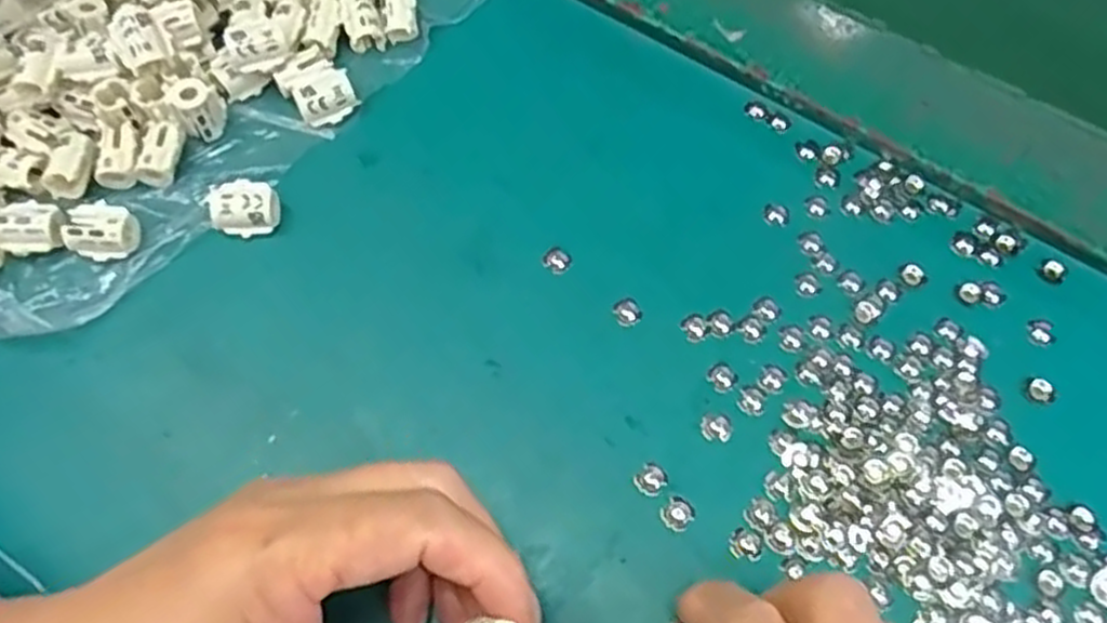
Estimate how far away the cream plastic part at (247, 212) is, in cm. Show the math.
Endpoints: (204, 202), (281, 202)
Physical size ≈ 2.8 cm
Apparent size = 281 − 204 = 77 px
Focal length ≈ 830 px
Depth = focal length × physical size ÷ apparent size = 830 × 2.8 ÷ 77 = 30.2 cm
